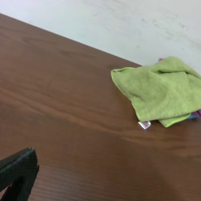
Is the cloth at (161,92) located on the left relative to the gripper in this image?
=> no
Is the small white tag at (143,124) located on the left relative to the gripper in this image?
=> no
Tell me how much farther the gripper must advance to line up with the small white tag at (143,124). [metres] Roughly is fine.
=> About 0.26 metres.
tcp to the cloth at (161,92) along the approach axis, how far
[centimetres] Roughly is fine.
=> Around 29 centimetres to go.
